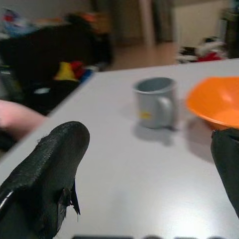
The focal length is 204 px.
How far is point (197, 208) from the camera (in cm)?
23.9
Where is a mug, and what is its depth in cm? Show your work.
Position in the image: (156, 102)
Edge pixels: (137, 104), (174, 101)
Apparent size = sqrt((174 - 137)**2 + (104 - 101)**2) = 37 px
Physical size ~ 6.8 cm
Distance = focal length * physical size / apparent size = 204 * 6.8 / 37 = 37.5 cm
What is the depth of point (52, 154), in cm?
6.7
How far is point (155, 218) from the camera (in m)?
0.239
